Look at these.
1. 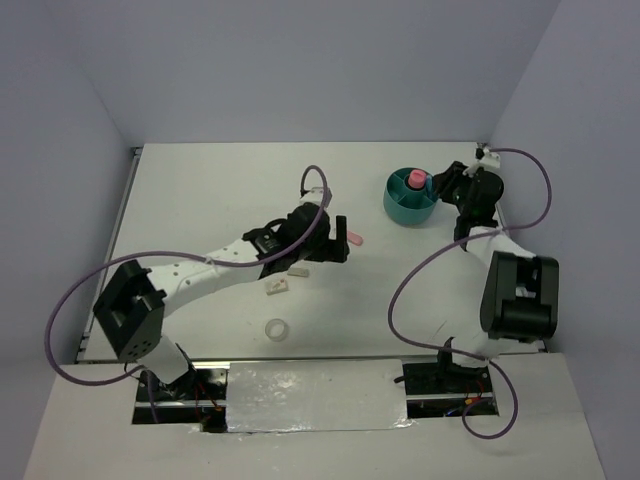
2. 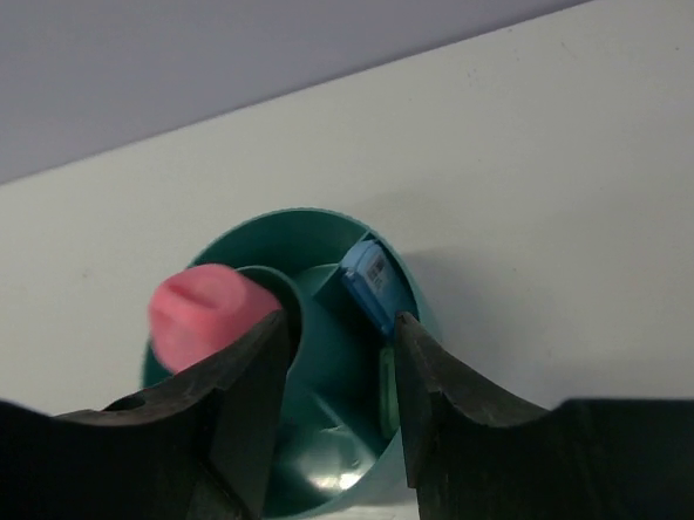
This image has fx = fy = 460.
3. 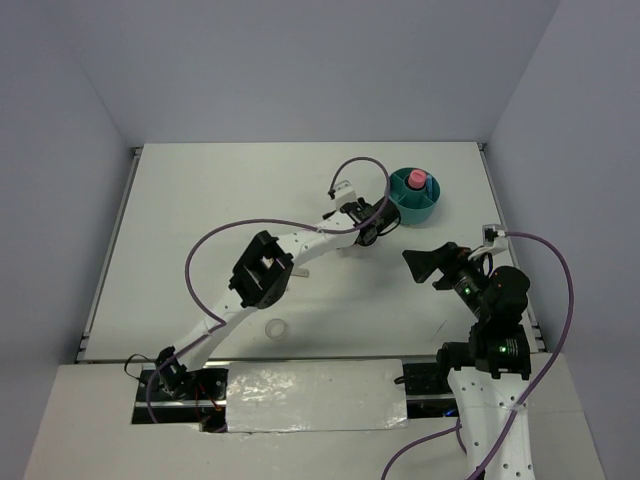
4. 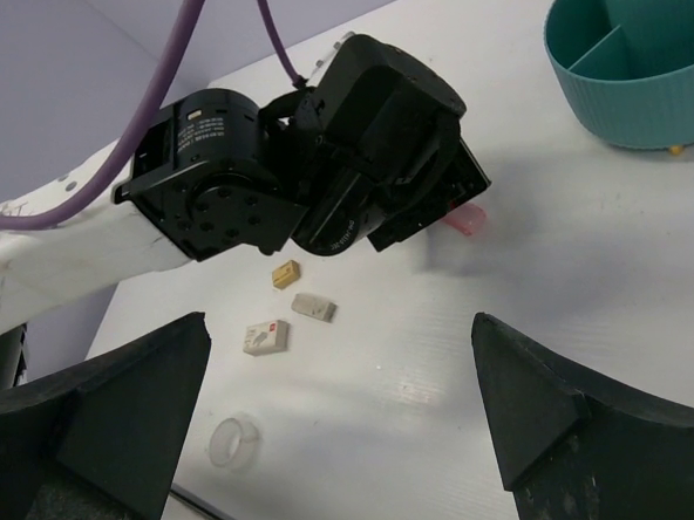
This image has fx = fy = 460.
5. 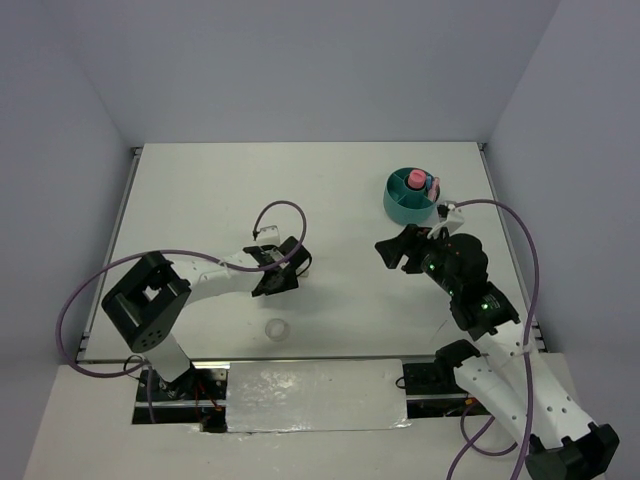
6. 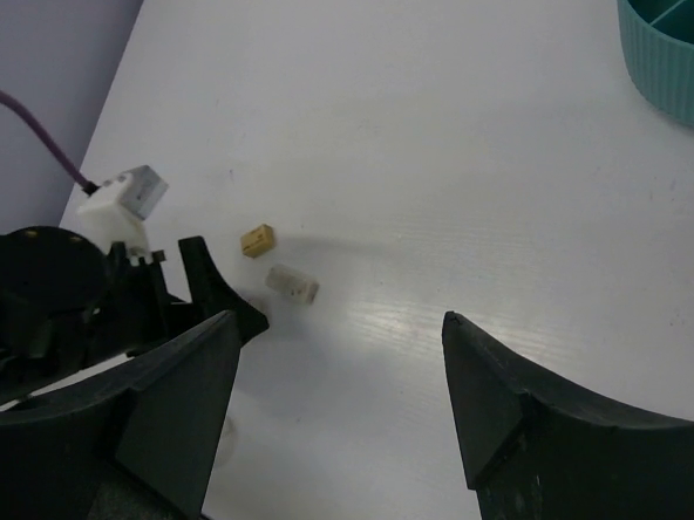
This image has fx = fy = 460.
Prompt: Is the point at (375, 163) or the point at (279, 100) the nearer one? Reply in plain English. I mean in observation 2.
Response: It's the point at (375, 163).

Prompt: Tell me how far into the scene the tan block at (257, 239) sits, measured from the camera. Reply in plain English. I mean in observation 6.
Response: About 0.458 m from the camera.

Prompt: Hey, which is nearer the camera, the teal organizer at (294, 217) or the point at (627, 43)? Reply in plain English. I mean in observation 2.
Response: The teal organizer at (294, 217) is in front.

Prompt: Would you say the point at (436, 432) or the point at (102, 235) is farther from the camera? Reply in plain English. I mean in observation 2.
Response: the point at (102, 235)

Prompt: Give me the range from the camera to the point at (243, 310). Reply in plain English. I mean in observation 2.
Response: I'd estimate 0.164 m.

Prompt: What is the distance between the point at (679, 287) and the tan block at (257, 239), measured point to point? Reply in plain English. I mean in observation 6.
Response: Approximately 0.346 m.

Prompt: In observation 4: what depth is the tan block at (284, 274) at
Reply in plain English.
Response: The camera is 0.536 m from the tan block at (284, 274).

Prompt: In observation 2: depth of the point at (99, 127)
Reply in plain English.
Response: It's roughly 0.464 m from the lens.

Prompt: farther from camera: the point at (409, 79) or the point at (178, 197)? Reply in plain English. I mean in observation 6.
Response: the point at (178, 197)

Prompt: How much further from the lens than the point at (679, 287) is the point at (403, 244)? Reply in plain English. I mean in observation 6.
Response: 0.112 m, approximately.

